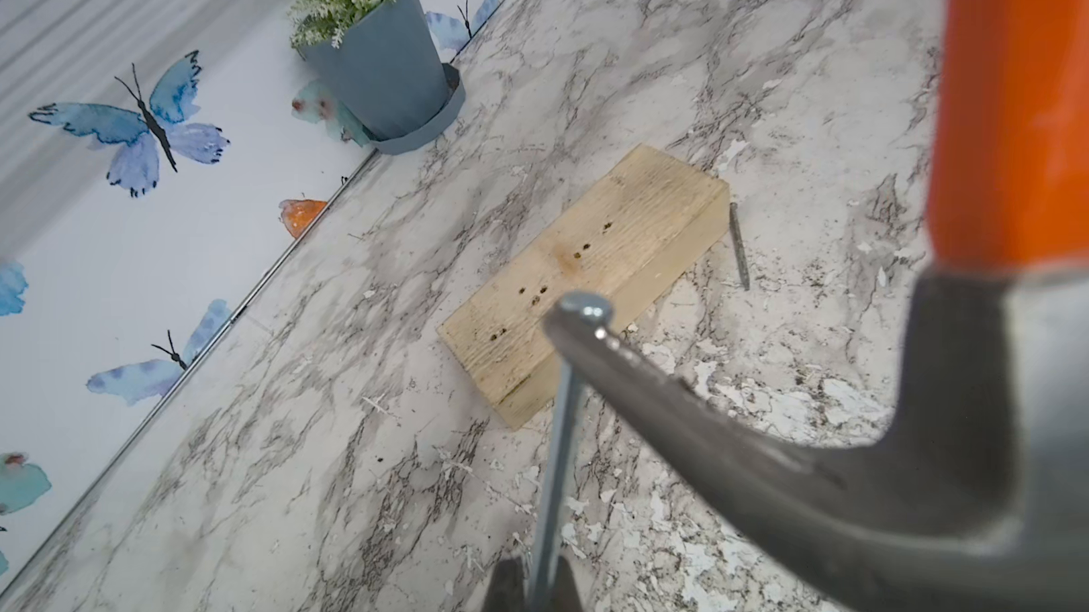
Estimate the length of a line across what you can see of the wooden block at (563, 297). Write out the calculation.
True span ≈ 19.8 cm
Opposite edges: (474, 381), (700, 171)
Span in the image = √((700 - 474)² + (381 - 171)²) = 309 px
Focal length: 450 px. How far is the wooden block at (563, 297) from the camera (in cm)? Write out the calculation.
Distance = focal length · true span / span in the image = 450 · 19.8 / 309 = 28.8 cm
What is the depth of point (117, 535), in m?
0.383
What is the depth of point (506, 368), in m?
0.281
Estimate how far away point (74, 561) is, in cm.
38.7
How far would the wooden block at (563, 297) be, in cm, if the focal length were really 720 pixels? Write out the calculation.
Distance = focal length · true span / span in the image = 720 · 19.8 / 309 = 46.1 cm
